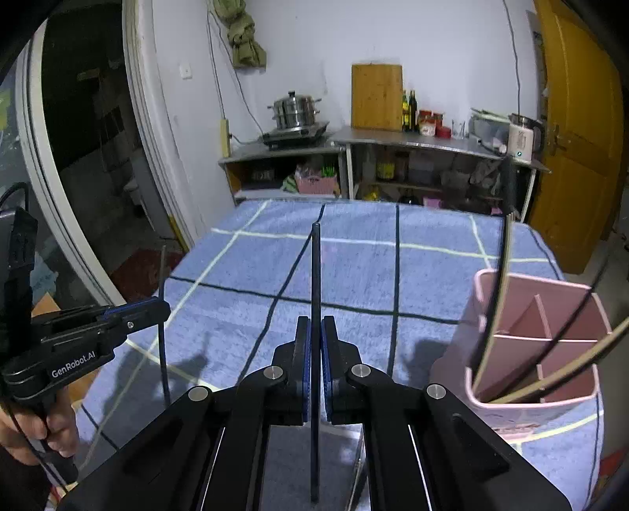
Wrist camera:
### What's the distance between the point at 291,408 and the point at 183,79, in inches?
Around 56.1 inches, point to point.

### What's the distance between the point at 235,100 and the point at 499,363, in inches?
Around 67.1 inches, point to point.

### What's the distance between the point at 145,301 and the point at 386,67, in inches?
Around 61.6 inches, point to point.

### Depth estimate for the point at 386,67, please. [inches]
Roughly 39.9 inches from the viewpoint.

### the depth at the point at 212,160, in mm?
About 1199 millimeters.

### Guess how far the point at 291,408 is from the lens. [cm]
I'd estimate 6.5 centimeters.

